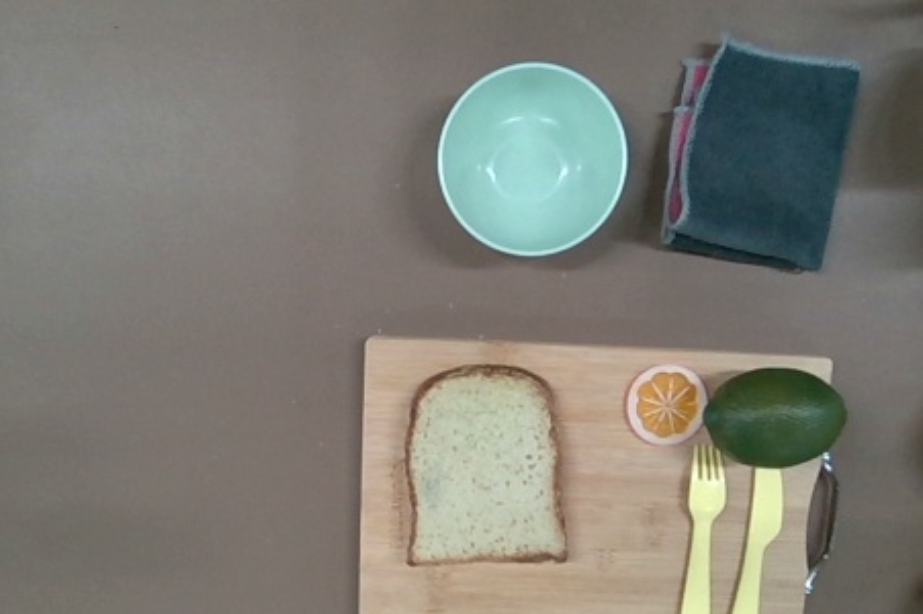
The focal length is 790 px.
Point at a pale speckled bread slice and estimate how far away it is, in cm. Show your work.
Pixel: (481, 434)
Edges: (483, 365), (487, 559)
Apparent span = sqrt((487 - 483)^2 + (559 - 365)^2) = 194 px
Actual span ≈ 14.4 cm
Distance = focal length * actual span / apparent span = 790 * 14.4 / 194 = 58.6 cm
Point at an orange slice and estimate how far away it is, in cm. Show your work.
Pixel: (668, 396)
Edges: (666, 365), (666, 445)
Apparent span = 445 - 365 = 80 px
Actual span ≈ 5.7 cm
Distance = focal length * actual span / apparent span = 790 * 5.7 / 80 = 56.3 cm
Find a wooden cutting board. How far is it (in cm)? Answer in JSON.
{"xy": [545, 610], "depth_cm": 58.9}
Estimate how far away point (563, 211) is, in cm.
53.2
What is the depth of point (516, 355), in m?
0.561
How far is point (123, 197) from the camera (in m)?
0.569
